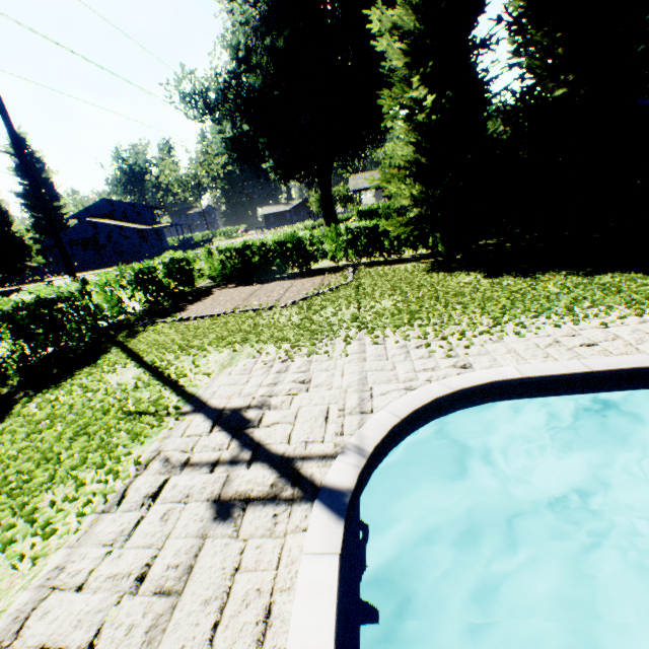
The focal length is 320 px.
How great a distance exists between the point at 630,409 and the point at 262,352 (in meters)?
5.99

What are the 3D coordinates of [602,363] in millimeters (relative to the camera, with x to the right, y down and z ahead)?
(3723, 522, 4340)

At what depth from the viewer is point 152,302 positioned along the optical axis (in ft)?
40.8

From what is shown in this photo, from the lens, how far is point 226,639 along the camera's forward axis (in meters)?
2.16

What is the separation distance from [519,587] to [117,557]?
524 centimetres

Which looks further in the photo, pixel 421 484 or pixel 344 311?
pixel 344 311

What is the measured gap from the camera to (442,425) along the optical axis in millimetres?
4516

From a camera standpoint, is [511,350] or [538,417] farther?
[511,350]

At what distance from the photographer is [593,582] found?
4.51 m

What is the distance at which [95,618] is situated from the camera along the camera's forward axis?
2420 millimetres

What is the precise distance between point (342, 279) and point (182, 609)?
10.7 metres

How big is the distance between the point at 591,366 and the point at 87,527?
6.18m

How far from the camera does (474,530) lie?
534 cm

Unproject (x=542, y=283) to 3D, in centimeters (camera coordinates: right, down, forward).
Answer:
(538, -102, 803)

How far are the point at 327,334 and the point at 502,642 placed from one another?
211 inches

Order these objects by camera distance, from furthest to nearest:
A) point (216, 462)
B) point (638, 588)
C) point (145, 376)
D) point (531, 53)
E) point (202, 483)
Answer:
1. point (531, 53)
2. point (145, 376)
3. point (638, 588)
4. point (216, 462)
5. point (202, 483)

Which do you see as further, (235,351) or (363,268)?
(363,268)

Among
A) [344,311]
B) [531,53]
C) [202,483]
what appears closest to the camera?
[202,483]

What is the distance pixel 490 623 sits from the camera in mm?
4344

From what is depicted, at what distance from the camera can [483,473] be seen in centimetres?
498

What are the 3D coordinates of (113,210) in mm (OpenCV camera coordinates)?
(-34675, -18710, 53219)

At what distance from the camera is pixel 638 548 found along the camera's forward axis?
4.77m

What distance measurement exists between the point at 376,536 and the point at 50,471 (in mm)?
4182
